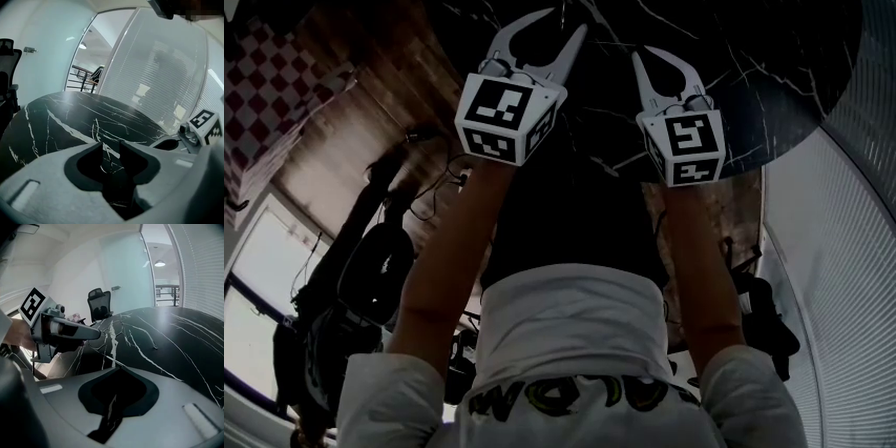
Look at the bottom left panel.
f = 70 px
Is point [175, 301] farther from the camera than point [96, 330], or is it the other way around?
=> point [175, 301]
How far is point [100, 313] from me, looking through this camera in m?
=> ~1.299 m
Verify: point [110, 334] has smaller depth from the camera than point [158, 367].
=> no
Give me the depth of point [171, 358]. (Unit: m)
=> ~0.097 m
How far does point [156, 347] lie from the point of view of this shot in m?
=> ~0.134 m
